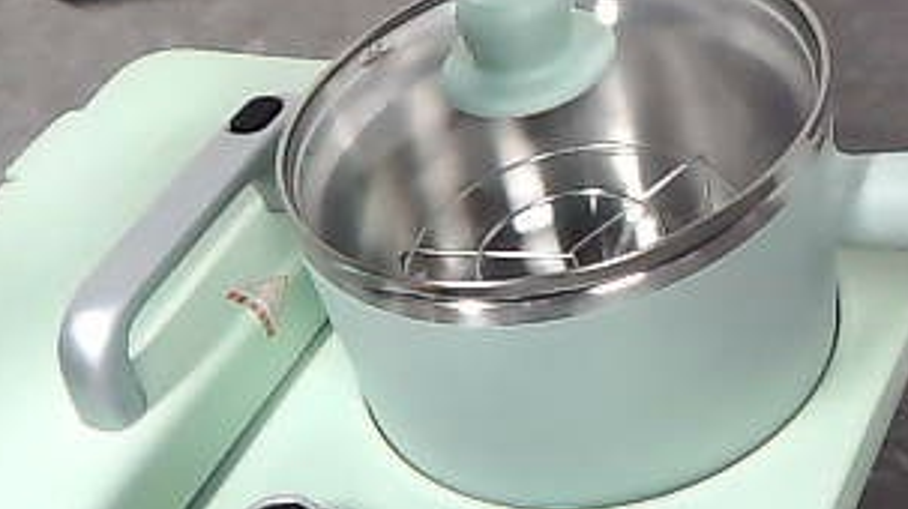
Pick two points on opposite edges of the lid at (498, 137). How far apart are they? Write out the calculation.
Real size ≈ 15.4 cm
Endpoints: (284, 189), (826, 58)
Size in pixels = √((826 − 284)² + (189 − 58)²) = 558 px
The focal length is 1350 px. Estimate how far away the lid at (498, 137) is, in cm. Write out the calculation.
Distance = focal length × real size / size in pixels = 1350 × 15.4 / 558 = 37.3 cm
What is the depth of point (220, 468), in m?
0.451
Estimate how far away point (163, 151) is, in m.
0.542
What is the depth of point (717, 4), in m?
0.395
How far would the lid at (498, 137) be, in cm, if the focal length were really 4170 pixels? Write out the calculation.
Distance = focal length × real size / size in pixels = 4170 × 15.4 / 558 = 115.1 cm
